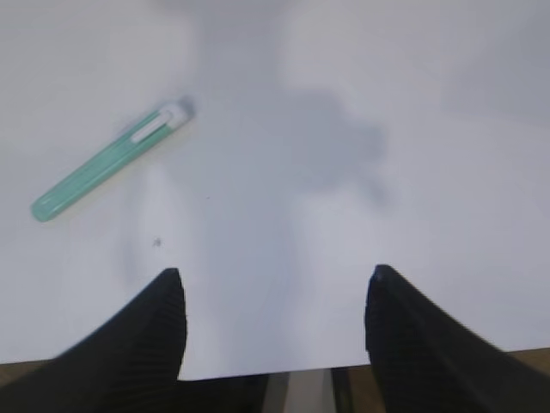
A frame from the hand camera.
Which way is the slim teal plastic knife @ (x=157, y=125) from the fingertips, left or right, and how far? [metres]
left by 0.068 metres
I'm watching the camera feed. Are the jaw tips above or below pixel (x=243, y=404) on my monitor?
above
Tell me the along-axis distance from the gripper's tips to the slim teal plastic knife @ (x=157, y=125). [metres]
~0.155 metres
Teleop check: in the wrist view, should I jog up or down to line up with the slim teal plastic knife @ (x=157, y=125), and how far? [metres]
up by 0.002 metres
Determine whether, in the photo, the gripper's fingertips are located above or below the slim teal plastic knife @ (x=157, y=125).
below
